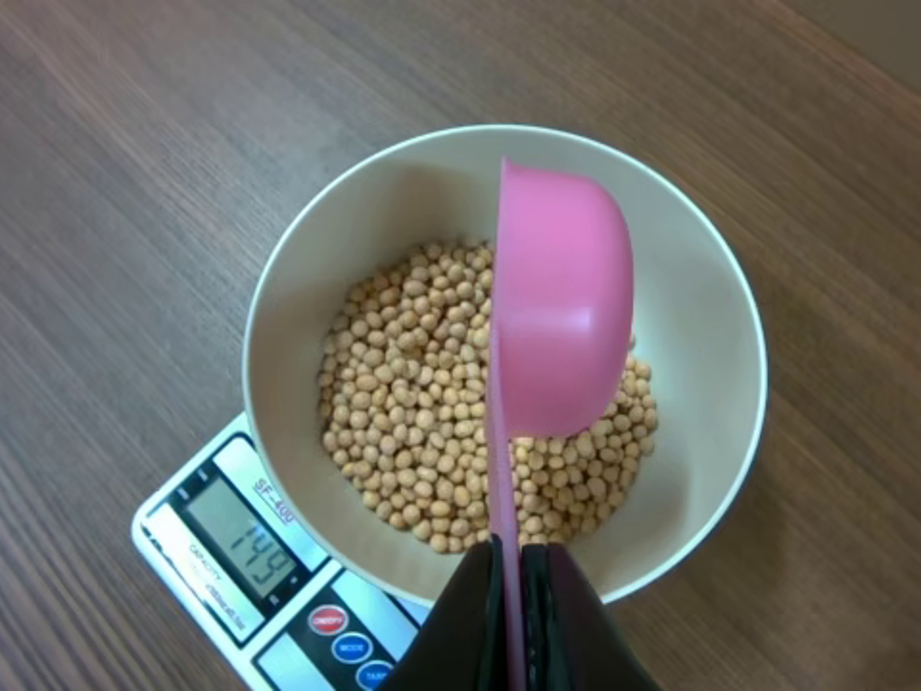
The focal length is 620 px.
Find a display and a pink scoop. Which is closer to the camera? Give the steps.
Display: pixel (235, 528), depth ≈ 25.2 cm
Pink scoop: pixel (563, 262), depth ≈ 13.2 cm
Compare the depths: 13.2 < 25.2
Answer: pink scoop
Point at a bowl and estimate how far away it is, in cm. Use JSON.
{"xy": [415, 198], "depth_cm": 24.0}
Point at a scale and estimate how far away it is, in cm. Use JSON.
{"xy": [307, 630], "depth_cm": 24.0}
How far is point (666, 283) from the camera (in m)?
0.240
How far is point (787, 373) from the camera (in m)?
0.312
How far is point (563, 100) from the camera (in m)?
0.365
